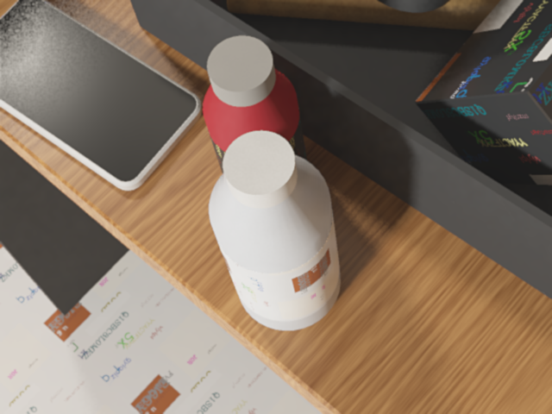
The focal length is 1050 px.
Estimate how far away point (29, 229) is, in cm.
130.8
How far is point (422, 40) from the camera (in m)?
0.610
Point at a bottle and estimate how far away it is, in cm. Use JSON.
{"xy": [276, 232], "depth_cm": 45.2}
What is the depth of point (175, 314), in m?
1.505
